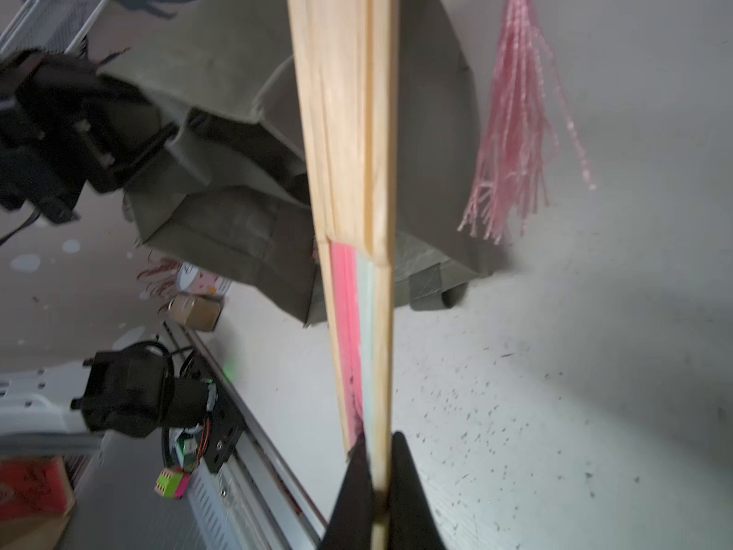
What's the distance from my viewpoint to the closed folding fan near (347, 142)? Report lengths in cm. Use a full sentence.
In camera coordinates, the closed folding fan near (347, 142) has a depth of 6.0 cm.
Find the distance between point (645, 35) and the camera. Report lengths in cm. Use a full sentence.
The camera depth at point (645, 35) is 27.0 cm.
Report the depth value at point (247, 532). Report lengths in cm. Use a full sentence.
The z-distance from the camera to point (247, 532) is 34.7 cm.
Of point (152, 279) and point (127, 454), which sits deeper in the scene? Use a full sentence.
Of point (152, 279) and point (127, 454), the camera is farther from point (152, 279).
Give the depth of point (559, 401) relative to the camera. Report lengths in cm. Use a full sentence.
In camera coordinates, point (559, 401) has a depth of 21.8 cm.
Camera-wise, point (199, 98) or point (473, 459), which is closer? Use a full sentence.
When point (199, 98) and point (473, 459) are compared by distance to the camera, the closer is point (199, 98).
